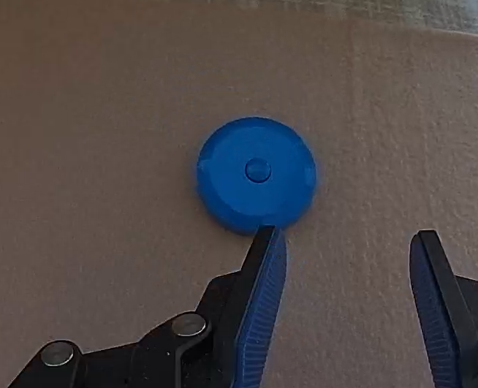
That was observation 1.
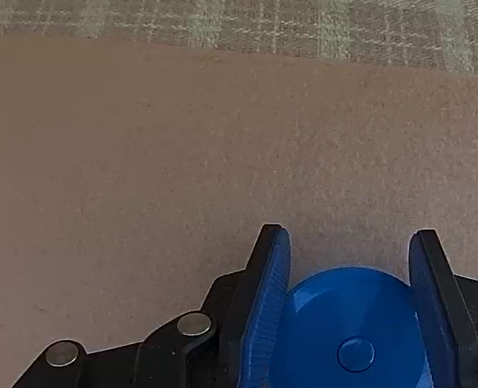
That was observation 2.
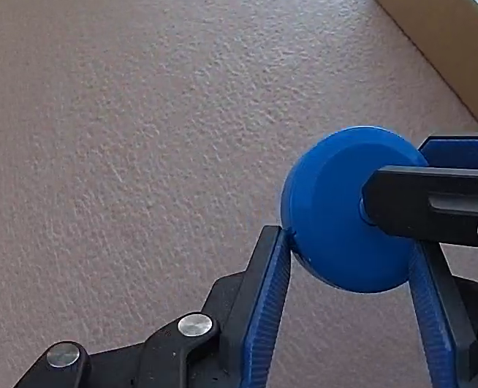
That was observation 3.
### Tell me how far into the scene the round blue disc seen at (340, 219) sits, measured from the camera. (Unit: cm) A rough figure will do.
12 cm

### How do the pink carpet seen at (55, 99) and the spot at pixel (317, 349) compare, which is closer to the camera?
the spot at pixel (317, 349)

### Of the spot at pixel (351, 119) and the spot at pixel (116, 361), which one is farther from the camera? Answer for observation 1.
the spot at pixel (351, 119)

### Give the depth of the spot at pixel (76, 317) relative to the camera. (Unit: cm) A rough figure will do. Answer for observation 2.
13 cm

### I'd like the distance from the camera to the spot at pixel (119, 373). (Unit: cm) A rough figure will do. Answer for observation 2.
8 cm

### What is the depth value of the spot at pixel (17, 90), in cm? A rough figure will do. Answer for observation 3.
24 cm

